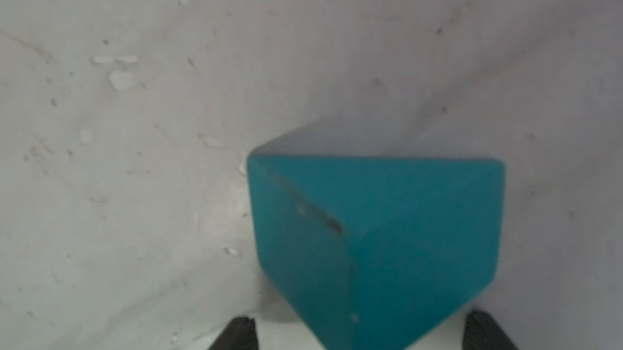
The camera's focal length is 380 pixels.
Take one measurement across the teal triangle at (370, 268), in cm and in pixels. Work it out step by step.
Physical size ≈ 5.5 cm
Opposite edges: (260, 264), (494, 273)
Size in pixels = √((494 - 260)² + (273 - 264)²) = 234 px
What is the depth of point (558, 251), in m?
0.087
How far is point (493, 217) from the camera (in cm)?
8.4
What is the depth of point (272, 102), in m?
0.086
